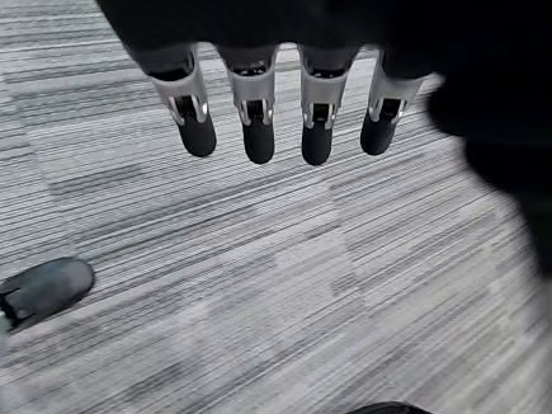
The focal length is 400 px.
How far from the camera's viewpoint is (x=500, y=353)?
2.976 feet

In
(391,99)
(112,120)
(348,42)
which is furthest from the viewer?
(112,120)

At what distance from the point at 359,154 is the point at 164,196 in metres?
0.37

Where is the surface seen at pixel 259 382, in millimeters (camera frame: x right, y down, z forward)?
(-28, 293, 640)

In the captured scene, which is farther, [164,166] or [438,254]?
[438,254]

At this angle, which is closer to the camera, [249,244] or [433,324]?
[249,244]

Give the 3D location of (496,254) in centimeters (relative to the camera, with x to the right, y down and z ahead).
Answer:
(53.8, 11.5, 91.7)

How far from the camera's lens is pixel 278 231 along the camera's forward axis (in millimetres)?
681

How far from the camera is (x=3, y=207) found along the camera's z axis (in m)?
0.55

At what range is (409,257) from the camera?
796 mm

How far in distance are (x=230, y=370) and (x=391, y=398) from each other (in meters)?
0.35

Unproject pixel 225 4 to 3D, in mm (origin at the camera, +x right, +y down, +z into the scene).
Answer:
(-9, -36, 76)

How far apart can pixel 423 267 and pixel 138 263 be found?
55.6 centimetres

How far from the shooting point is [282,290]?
26.54 inches

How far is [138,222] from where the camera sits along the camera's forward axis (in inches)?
23.72

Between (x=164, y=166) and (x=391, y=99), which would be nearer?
(x=391, y=99)

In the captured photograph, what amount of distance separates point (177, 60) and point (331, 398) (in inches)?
27.83

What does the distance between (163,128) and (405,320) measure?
22.70 inches

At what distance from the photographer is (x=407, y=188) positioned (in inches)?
31.76

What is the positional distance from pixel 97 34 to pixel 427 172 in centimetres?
63.5

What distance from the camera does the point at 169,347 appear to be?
594 mm

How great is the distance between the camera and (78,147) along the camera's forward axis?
0.59 meters

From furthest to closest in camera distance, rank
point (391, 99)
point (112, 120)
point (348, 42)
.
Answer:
point (112, 120)
point (391, 99)
point (348, 42)
